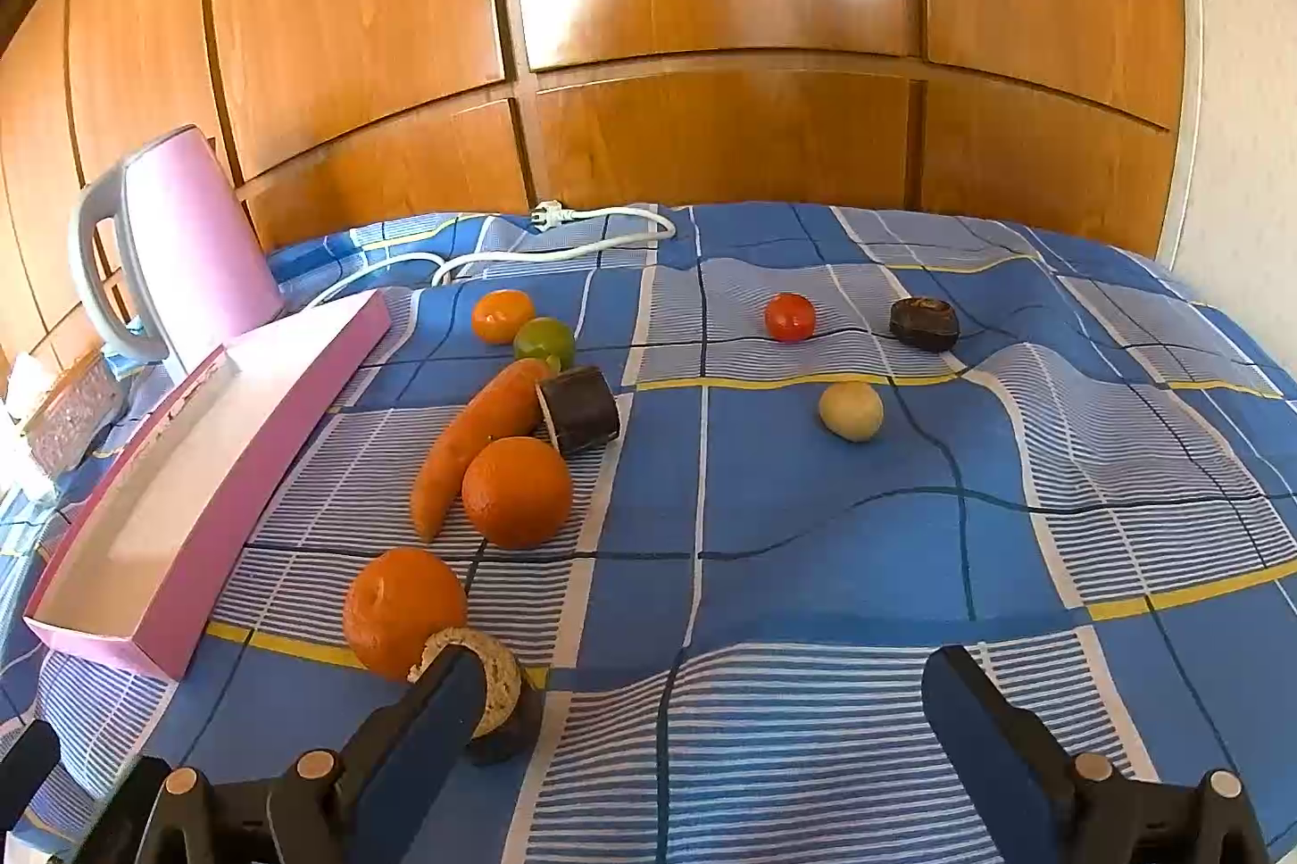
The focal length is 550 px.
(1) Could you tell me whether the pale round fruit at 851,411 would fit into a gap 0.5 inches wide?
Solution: no
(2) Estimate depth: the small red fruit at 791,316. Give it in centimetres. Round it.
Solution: Approximately 28 centimetres.
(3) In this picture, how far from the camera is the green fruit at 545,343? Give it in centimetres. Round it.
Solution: Around 27 centimetres.
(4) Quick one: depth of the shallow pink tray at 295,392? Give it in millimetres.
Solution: 233 millimetres or so.
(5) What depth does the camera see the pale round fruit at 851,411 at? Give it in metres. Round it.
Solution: The depth is 0.22 metres.
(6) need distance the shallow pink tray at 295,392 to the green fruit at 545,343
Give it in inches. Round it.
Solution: They're about 6 inches apart.
